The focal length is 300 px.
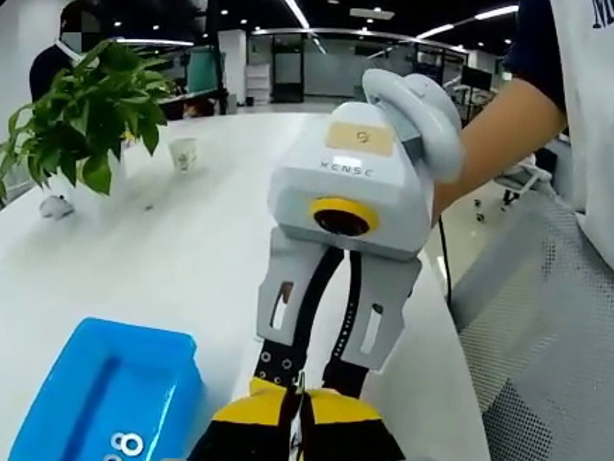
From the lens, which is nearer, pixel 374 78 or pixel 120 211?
pixel 374 78

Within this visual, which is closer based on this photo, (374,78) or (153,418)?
(374,78)

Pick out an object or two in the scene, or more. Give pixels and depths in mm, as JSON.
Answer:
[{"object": "blue container", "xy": [70, 411], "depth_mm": 155}, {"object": "potted plant", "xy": [93, 115], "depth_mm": 368}, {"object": "paper cup", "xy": [183, 152], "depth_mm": 648}]

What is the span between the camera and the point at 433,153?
11.2cm

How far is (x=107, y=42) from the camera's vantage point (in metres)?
0.369

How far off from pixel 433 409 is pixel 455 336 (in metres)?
0.094

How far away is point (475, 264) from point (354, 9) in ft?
19.663

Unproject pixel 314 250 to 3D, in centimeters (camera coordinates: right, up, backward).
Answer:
(0.4, -1.1, -16.1)

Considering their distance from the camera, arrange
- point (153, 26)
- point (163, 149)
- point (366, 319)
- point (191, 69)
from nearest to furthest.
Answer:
1. point (366, 319)
2. point (163, 149)
3. point (191, 69)
4. point (153, 26)

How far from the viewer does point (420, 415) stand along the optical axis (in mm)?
196

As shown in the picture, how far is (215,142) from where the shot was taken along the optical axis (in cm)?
96.8

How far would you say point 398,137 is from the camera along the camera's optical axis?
0.113 m

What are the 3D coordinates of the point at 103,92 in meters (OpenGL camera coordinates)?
(-0.325, 0.236, -0.362)

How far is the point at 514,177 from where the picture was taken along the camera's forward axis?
1.813 m

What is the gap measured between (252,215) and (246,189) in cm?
12.0

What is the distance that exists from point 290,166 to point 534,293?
10.27 inches

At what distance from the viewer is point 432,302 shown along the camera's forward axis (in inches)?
12.32

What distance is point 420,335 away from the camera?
273 millimetres
